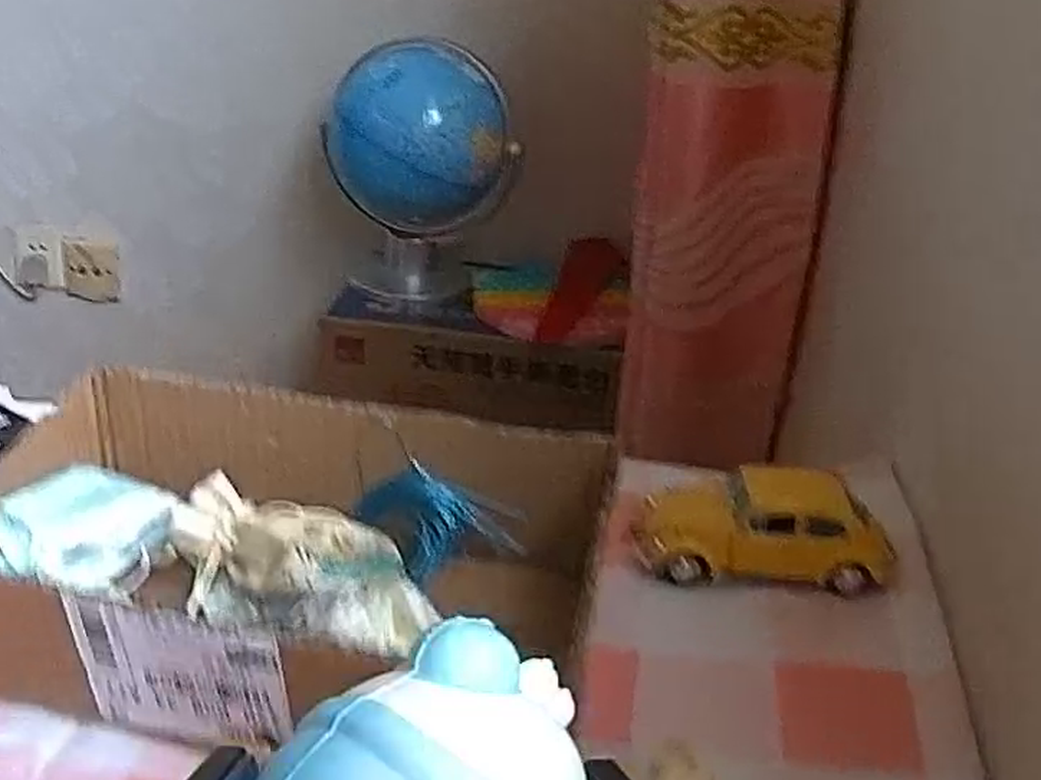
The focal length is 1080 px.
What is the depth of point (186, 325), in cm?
142.9
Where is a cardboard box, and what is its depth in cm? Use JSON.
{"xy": [138, 662], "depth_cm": 34.4}
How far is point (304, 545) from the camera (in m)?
0.38
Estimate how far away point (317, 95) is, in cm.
122.5
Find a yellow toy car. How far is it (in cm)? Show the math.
Position in the image: (778, 520)
Opposite edges: (762, 577), (770, 467)
Size in the image = √((770 − 762)² + (577 − 467)²) = 110 px
True size ≈ 4.9 cm
Distance from the camera = focal length × true size ÷ size in the image = 1080 × 4.9 ÷ 110 = 48.1 cm
